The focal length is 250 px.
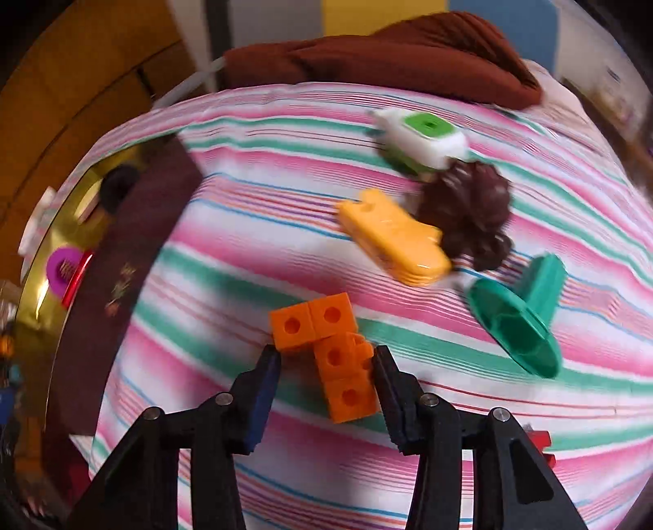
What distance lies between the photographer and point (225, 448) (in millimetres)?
55

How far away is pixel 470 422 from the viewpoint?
2.58 inches

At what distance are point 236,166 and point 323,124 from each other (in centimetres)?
9.2

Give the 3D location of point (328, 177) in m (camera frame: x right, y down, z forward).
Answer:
(0.003, -0.078, 0.172)

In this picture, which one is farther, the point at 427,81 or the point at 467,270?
the point at 427,81

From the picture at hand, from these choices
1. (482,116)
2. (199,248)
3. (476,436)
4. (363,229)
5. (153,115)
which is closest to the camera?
(476,436)

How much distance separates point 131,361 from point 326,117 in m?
0.27

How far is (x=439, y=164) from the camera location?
134 millimetres

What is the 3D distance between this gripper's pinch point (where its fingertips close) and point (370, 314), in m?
0.03

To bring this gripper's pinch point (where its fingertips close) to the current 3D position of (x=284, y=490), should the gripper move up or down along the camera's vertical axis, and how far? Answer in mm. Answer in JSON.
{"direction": "down", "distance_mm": 68}

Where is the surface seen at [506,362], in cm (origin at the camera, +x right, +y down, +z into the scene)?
(10.1, 4.4, 10.8)

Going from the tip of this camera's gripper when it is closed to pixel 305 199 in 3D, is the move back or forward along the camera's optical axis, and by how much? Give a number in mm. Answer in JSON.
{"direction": "forward", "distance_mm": 36}

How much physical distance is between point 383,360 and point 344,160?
152 mm

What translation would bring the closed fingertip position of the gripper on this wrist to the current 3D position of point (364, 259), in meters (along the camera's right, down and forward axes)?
(0.022, -0.051, 0.013)

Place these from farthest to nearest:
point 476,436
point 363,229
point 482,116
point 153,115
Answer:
point 153,115 → point 482,116 → point 363,229 → point 476,436

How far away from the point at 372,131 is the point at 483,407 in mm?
225

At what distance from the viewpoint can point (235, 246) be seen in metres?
0.15

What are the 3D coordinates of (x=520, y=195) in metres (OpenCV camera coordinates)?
(0.162, -0.073, 0.151)

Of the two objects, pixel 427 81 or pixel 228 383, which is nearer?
pixel 228 383

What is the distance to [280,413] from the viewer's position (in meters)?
0.11

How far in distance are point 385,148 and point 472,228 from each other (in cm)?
11.5

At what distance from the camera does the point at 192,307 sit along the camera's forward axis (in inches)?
5.52

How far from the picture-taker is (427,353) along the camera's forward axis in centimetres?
11.7

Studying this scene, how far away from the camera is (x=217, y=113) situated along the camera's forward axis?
0.26 m

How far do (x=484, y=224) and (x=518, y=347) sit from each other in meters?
0.07

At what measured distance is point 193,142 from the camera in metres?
0.23

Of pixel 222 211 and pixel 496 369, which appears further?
pixel 222 211
